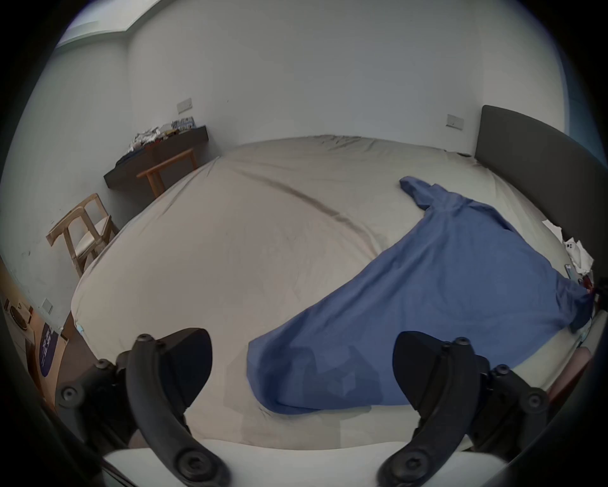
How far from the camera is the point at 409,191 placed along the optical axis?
439 millimetres

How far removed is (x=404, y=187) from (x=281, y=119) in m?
1.104

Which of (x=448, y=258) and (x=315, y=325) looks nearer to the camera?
(x=315, y=325)

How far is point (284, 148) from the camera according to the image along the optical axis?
0.928m

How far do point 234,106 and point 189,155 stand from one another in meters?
0.530

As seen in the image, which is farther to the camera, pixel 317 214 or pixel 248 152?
pixel 248 152

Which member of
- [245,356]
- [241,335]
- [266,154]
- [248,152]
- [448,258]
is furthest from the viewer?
[248,152]

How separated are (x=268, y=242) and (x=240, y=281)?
9.4cm

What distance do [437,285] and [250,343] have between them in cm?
28.0

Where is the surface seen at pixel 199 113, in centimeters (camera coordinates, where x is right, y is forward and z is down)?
(-87.7, 108.2, -110.3)

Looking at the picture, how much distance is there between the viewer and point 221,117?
44.10 inches

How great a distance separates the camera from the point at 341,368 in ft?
0.545

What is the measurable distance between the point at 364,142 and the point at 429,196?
758mm

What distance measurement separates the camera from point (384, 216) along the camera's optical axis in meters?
0.366

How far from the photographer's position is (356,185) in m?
0.489

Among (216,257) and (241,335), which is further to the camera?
(216,257)

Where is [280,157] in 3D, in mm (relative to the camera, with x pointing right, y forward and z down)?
(-111, 777, -405)

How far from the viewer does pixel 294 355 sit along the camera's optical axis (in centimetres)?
18.2

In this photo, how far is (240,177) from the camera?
0.627 metres

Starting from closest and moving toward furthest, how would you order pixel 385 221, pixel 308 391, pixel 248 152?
pixel 308 391 → pixel 385 221 → pixel 248 152

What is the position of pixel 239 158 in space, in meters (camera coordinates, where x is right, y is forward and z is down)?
(-0.356, 0.879, -0.475)

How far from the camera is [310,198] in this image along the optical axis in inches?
17.50

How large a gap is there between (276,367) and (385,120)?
1456mm
